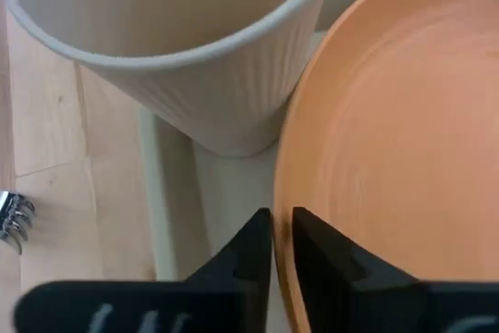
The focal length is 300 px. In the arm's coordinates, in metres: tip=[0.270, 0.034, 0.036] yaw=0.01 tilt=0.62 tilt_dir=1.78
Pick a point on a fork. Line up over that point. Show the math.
Fork: pixel (4, 211)
Where the gripper would land: (283, 225)
Offset right in the picture ≈ -0.153 m
Offset up in the picture ≈ 0.008 m
Picture right, in the arm's axes = (cos(yaw), sin(yaw)) = (cos(0.01), sin(0.01)) = (1.000, 0.010)
Picture up, in the arm's axes = (-sin(yaw), cos(yaw)) = (-0.010, 1.000)
Move = offset right × picture right + offset up × picture up = -0.153 × (1.000, 0.010) + 0.008 × (-0.010, 1.000) = (-0.153, 0.006) m
Target = tip + move = (0.270, 0.034) + (-0.153, 0.006) = (0.117, 0.040) m
Length of the move = √((-0.153)² + 0.006²) = 0.153 m
Lined up to begin with (within 0.02 m)? 0.153 ≥ 0.02, so no
